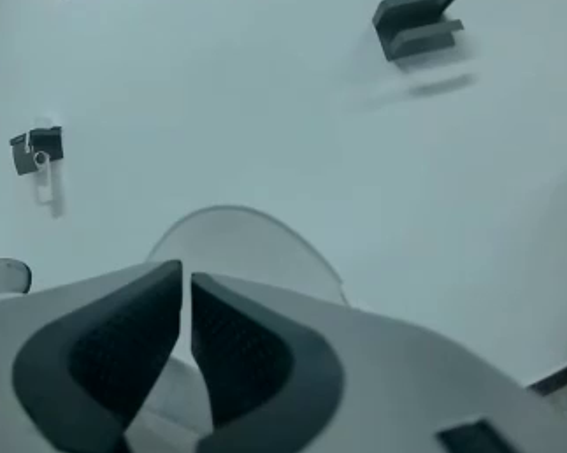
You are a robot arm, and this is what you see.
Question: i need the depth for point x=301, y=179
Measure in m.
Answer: 0.58 m

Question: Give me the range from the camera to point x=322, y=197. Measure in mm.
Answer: 581 mm

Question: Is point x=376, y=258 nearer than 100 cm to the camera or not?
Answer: yes

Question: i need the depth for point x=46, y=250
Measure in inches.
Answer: 29 in

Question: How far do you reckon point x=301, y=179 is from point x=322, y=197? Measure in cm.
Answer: 6 cm

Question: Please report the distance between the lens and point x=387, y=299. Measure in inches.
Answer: 25 in

